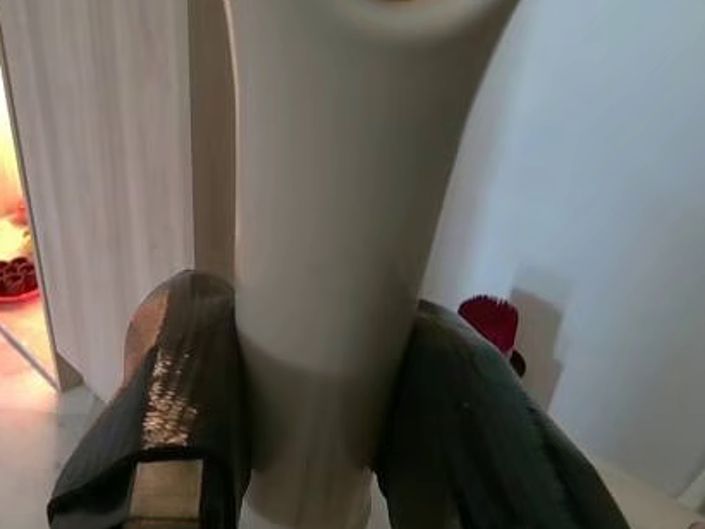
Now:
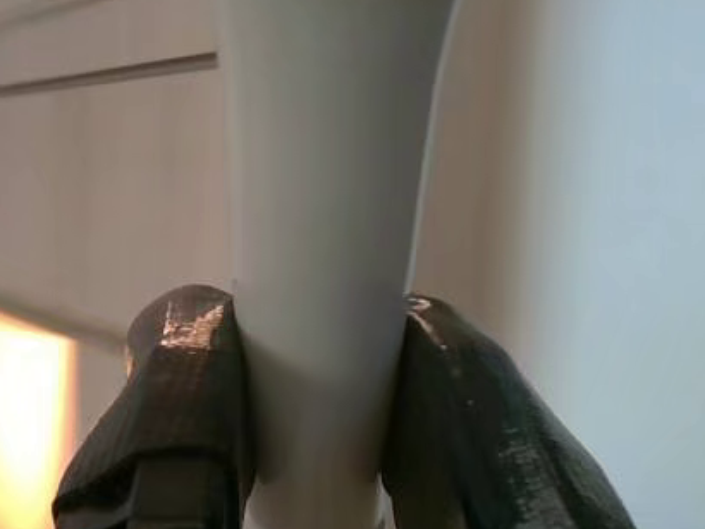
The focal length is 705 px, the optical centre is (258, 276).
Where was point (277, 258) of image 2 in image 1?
moved
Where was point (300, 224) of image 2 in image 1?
moved
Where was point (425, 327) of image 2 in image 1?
on the gripper
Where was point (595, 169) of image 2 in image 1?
out of view
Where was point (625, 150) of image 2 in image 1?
out of view
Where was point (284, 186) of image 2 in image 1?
moved
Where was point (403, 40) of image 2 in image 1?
on the gripper
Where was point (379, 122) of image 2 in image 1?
moved
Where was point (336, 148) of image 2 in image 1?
moved
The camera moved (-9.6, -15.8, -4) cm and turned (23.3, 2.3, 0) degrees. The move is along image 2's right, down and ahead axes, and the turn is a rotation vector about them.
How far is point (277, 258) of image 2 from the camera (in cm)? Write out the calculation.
Match in image 1: it moved, so can't triangulate
Depth by eye ≈ 7.3 cm
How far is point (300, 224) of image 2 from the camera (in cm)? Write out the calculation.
Match in image 1: it moved, so can't triangulate
Depth by eye ≈ 7.1 cm
